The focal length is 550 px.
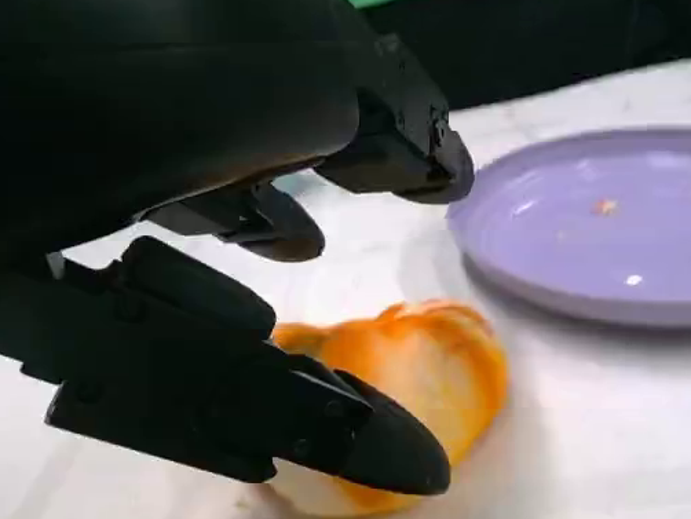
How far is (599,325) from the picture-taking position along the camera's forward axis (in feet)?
0.755

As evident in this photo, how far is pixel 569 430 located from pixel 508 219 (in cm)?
15.5

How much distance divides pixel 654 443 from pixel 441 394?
7.5cm

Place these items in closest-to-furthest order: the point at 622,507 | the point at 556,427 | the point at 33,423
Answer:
1. the point at 622,507
2. the point at 556,427
3. the point at 33,423

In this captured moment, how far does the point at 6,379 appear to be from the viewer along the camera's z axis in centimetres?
28.7

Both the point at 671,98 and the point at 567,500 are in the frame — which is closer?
the point at 567,500

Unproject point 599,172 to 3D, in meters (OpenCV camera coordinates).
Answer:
(0.160, -0.055, 0.337)

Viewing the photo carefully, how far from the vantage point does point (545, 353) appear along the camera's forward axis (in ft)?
0.730

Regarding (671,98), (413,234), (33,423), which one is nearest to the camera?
(33,423)

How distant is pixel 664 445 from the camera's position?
172mm

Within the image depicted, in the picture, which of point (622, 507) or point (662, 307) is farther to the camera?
point (662, 307)

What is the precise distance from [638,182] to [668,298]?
11.4 cm

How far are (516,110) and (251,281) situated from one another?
32.2cm

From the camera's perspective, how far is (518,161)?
343 millimetres

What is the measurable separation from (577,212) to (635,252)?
49 millimetres

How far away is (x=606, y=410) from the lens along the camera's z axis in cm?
19.0

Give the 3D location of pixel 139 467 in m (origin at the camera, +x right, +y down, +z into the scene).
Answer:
(-0.081, 0.083, 0.213)

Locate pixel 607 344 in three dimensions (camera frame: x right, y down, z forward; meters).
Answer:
(0.109, 0.036, 0.219)

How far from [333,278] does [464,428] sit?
5.86 inches

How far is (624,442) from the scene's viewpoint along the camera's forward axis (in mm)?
176

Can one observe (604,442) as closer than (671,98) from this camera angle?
Yes

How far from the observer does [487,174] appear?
0.332m

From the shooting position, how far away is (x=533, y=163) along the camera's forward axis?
345mm
